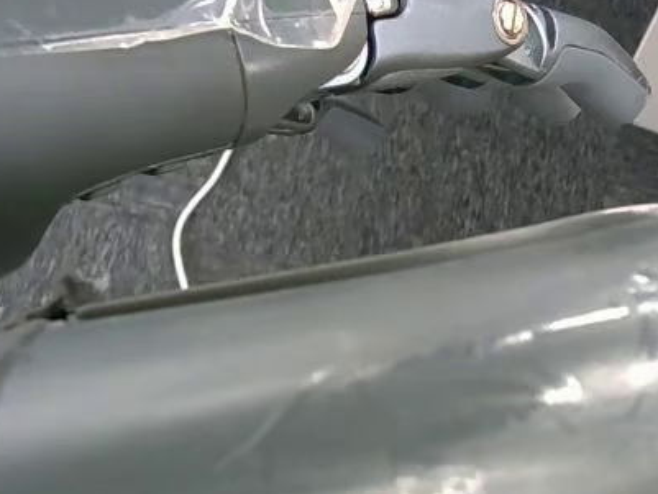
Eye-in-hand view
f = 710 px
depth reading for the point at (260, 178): 36 inches
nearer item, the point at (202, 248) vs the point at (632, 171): The point at (202, 248)
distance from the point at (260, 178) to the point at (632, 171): 22 inches
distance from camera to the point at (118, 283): 34 inches
